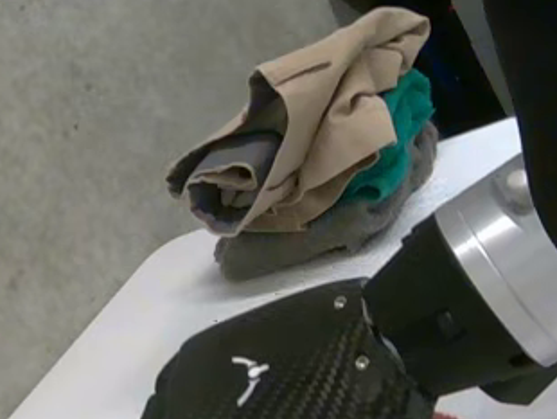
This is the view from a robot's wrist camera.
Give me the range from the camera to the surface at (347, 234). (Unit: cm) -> 63.7 cm
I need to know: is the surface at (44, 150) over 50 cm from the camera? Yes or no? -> yes
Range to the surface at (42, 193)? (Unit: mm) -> 877 mm
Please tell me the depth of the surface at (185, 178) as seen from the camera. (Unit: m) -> 0.677 m
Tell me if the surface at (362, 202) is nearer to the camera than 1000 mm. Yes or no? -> yes
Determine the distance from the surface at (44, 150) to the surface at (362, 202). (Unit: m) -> 0.473 m
